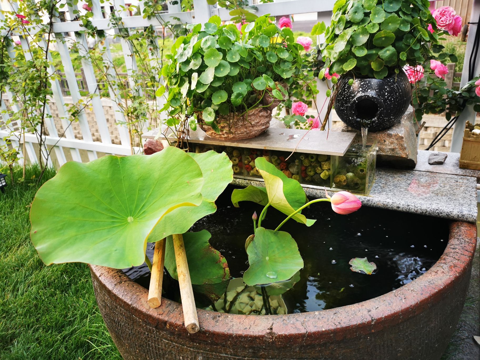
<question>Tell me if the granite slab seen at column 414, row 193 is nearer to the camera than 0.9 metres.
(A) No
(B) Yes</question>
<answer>A</answer>
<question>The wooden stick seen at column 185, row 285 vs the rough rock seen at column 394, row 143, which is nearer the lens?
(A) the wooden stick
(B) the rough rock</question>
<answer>A</answer>
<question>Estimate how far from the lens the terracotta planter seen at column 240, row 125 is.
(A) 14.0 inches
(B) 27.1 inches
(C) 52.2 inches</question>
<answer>C</answer>
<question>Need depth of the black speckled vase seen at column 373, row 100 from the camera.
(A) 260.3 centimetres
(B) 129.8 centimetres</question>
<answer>B</answer>
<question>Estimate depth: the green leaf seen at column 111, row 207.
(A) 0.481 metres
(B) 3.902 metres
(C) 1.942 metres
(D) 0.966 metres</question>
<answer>D</answer>
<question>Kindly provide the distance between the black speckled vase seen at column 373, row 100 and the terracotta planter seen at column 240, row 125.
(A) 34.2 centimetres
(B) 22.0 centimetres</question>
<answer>A</answer>
